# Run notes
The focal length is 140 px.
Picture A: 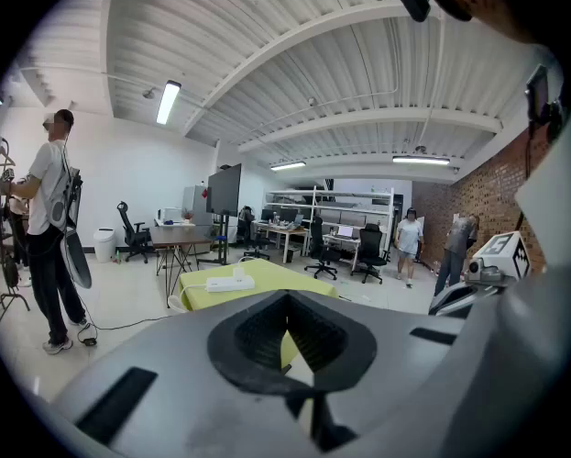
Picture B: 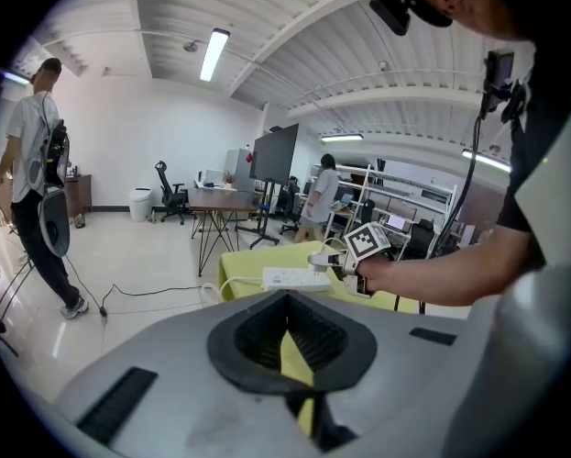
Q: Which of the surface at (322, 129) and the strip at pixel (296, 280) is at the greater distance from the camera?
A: the surface at (322, 129)
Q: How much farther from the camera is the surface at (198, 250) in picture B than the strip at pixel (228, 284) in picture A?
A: 108 centimetres
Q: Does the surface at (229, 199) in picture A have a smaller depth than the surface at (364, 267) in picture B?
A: no
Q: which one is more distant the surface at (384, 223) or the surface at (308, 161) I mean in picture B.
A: the surface at (308, 161)
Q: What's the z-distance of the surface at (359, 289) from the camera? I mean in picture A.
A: 214 centimetres
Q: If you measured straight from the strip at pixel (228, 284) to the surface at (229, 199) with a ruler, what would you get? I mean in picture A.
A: 152 centimetres
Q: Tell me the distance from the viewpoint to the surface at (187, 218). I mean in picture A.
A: 216 centimetres
